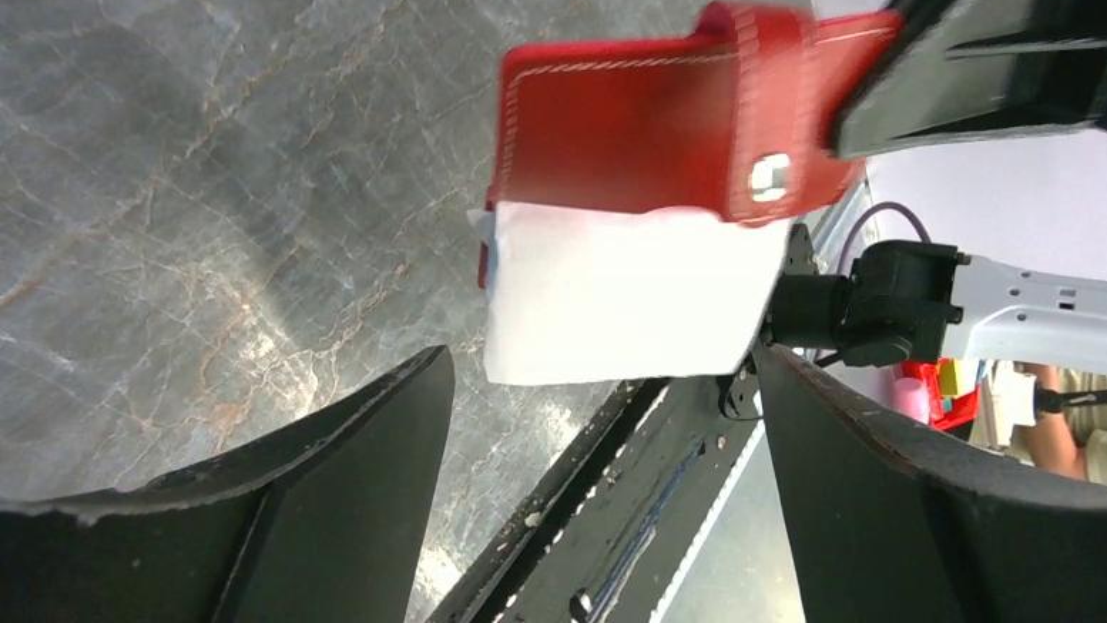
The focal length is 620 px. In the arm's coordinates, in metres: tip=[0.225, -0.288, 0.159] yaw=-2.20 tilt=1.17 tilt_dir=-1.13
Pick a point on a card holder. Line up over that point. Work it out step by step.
Card holder: pixel (629, 126)
Going straight down, the gripper lands at: (329, 344)
Offset right in the image ≈ -0.011 m (as if seen from straight overhead; perspective puts the point's pixel right of the landing spot)
Offset up in the image ≈ 0.051 m
Image right, in the arm's axes = (cos(yaw), sin(yaw)) = (cos(-2.20), sin(-2.20)) = (-0.589, -0.808)
Image up, in the arm's axes = (-sin(yaw), cos(yaw)) = (0.808, -0.589)
Move = offset right * image right + offset up * image up = -0.011 * (-0.589, -0.808) + 0.051 * (0.808, -0.589) = (0.048, -0.021) m
New position = tip + move = (0.225, -0.288) + (0.048, -0.021) = (0.273, -0.309) m
Length of the move = sqrt(0.048^2 + (-0.021)^2) = 0.052 m
Lined up before the move (within 0.02 m)? 0.052 >= 0.02, so no
